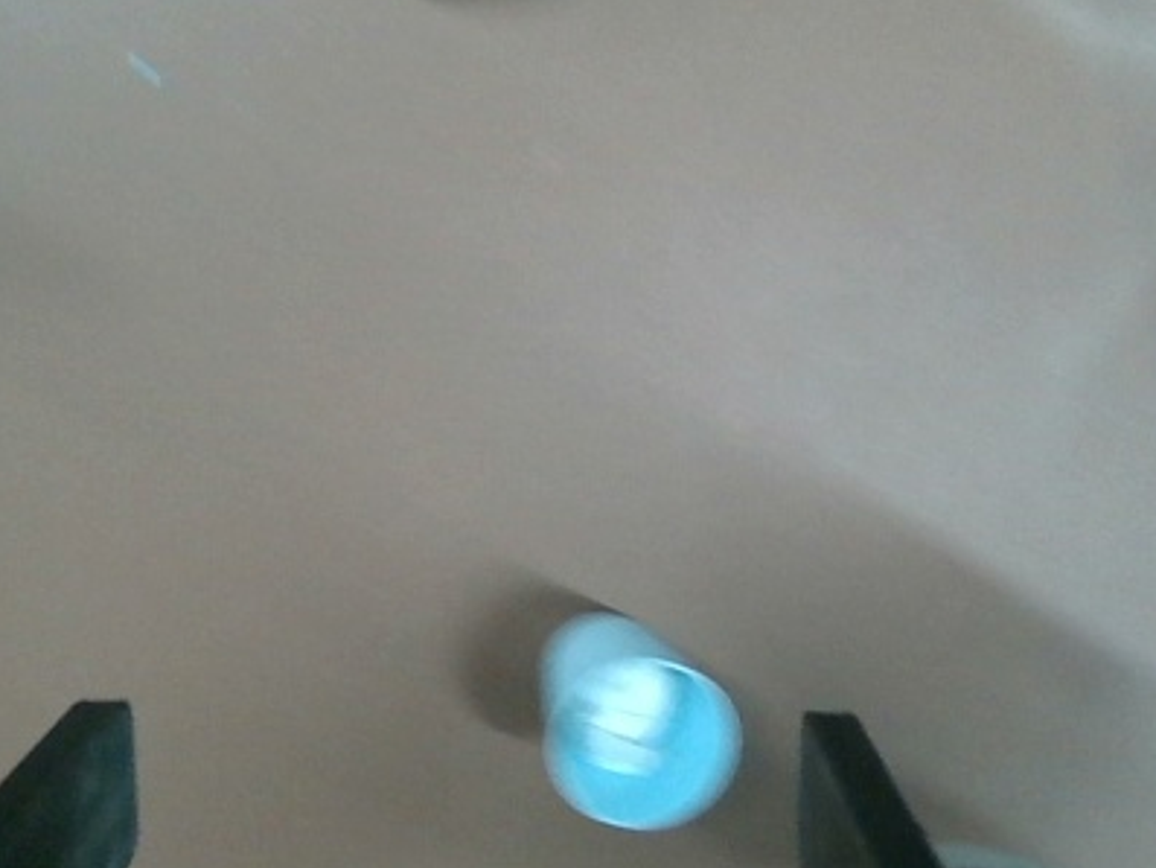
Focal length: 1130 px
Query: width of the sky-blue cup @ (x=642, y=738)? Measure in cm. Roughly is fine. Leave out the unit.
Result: 8
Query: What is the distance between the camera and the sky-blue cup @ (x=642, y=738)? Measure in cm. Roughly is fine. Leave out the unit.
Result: 50
